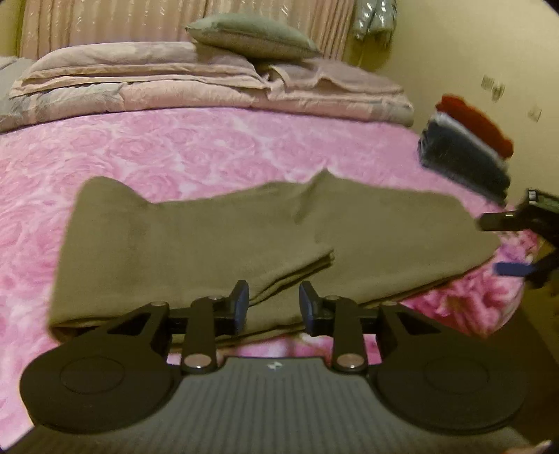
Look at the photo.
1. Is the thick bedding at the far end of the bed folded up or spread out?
Folded up
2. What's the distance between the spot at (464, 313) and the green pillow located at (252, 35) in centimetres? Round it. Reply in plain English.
The spot at (464, 313) and the green pillow located at (252, 35) sit about 80 cm from each other.
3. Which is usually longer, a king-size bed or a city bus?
A city bus is much longer than a king-size bed.
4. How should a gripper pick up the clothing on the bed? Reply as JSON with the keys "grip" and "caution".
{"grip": "pinch a fold or edge of the fabric gently", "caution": "avoid catching the bed cover underneath"}
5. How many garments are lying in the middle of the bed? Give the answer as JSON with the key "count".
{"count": 1}
